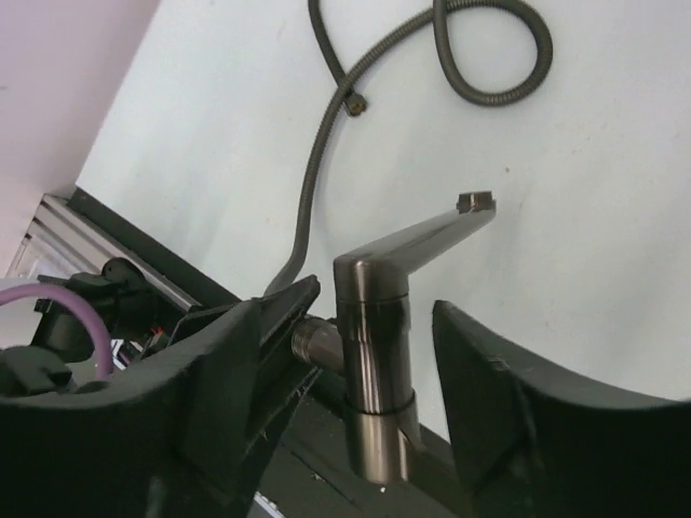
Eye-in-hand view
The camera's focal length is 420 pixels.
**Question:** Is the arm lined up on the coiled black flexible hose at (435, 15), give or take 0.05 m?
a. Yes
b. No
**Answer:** b.

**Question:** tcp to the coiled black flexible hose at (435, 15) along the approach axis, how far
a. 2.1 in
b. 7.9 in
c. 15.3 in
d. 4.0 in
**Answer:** c.

